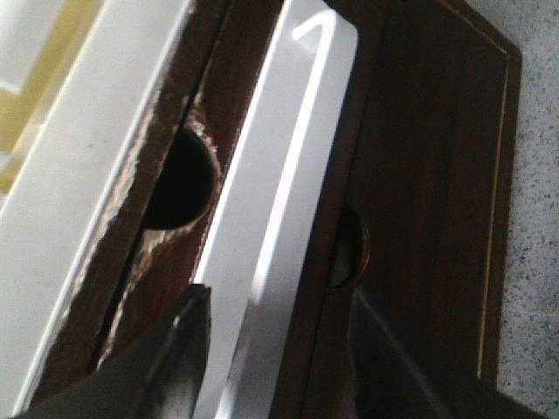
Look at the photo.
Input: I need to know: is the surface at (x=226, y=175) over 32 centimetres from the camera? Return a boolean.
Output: false
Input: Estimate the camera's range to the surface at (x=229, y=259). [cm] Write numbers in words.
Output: fourteen centimetres
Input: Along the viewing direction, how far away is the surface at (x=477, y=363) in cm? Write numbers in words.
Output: twenty-one centimetres
